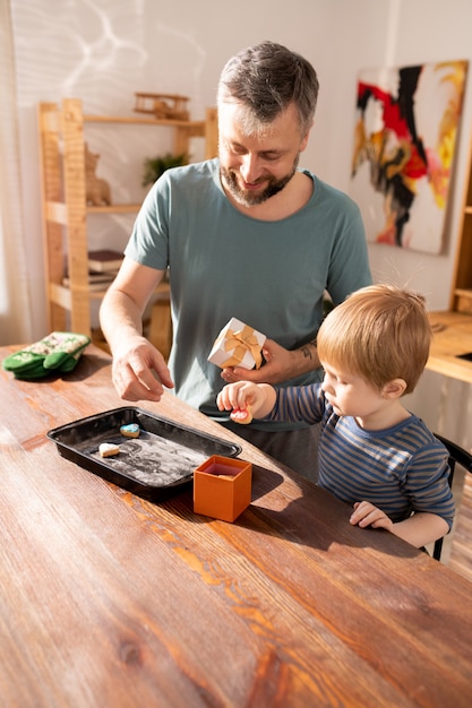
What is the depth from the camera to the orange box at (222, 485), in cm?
118.1
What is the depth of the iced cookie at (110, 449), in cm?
138.2
